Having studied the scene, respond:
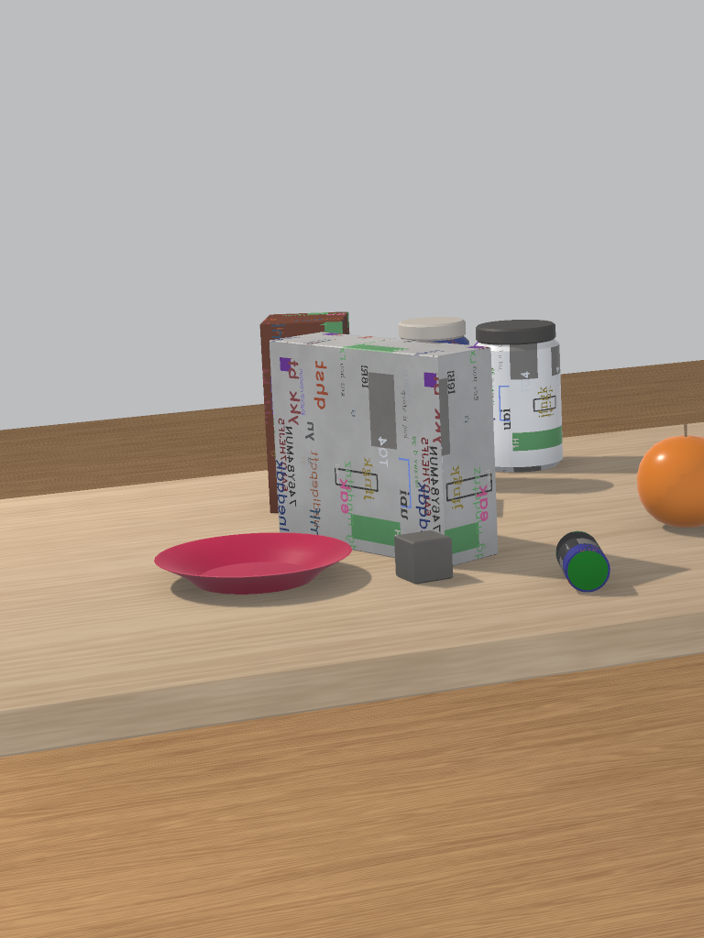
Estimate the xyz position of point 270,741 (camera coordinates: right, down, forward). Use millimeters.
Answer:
(-122, 411, 3304)

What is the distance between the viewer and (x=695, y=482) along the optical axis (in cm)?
176.3

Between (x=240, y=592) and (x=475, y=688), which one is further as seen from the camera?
(x=475, y=688)

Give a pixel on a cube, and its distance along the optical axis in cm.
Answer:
(423, 557), 165.4 cm

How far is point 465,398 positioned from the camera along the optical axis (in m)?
1.697

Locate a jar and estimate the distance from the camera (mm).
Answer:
[524,393], 2054 mm

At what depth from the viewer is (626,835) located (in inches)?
111.83

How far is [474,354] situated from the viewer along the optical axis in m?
1.699

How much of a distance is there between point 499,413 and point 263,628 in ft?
1.896

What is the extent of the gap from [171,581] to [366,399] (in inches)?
8.29

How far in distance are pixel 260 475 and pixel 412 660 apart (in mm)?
676

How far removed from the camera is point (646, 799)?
2974 millimetres

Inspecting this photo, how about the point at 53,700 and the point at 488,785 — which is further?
the point at 488,785

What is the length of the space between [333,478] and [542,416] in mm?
345

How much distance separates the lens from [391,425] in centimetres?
172.2

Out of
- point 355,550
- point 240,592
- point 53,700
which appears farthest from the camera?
point 355,550

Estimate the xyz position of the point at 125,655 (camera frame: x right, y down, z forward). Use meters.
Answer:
(-0.155, 0.127, 1.494)

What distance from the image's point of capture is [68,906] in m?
2.691

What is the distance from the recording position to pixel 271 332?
6.263 ft
